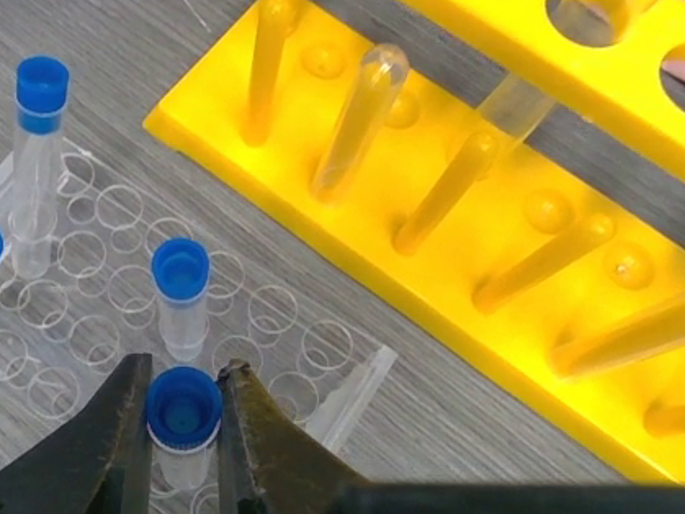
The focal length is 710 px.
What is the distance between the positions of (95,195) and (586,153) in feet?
0.601

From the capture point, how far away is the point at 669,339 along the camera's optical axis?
19.5 cm

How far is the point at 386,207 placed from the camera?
0.249 meters

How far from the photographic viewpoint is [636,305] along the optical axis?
0.256m

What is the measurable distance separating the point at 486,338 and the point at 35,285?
149 mm

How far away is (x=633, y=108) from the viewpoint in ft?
0.608

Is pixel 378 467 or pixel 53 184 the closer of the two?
pixel 53 184

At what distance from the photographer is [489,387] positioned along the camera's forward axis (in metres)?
0.251

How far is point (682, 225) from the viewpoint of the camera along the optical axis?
0.288 metres

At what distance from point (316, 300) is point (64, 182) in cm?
9.8

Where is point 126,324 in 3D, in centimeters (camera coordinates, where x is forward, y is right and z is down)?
(22.4, -7.1, 2.2)

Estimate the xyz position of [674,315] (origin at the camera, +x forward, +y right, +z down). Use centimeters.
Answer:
(18.9, 7.8, 1.4)

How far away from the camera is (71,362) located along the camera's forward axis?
0.714 ft

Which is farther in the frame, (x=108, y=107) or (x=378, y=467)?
(x=108, y=107)

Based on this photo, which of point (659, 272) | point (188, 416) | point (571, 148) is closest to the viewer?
point (188, 416)

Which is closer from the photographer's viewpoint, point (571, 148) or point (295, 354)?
point (295, 354)

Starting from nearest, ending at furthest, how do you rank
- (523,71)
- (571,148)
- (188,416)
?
(188,416), (523,71), (571,148)

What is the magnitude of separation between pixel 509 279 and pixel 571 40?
6.8 cm

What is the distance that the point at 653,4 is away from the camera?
0.186 meters

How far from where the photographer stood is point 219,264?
0.801 feet

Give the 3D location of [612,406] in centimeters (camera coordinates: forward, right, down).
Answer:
(24.2, 8.3, 4.8)

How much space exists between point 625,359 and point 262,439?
0.148 meters

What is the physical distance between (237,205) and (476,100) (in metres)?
0.102
